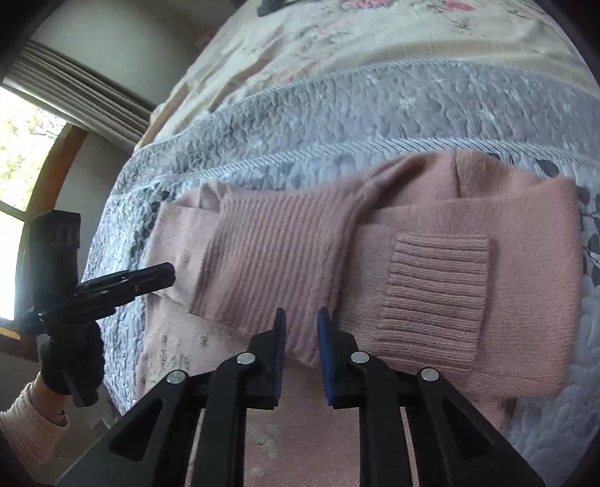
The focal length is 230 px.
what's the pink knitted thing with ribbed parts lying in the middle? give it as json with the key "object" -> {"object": "sweater"}
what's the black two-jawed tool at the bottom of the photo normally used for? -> gripping and picking things up
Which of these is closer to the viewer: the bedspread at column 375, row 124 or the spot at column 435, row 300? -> The spot at column 435, row 300.
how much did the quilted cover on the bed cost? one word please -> unknown
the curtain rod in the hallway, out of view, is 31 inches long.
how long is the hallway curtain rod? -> 31 inches
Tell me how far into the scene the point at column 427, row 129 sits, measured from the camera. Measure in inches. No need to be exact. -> 7 in.
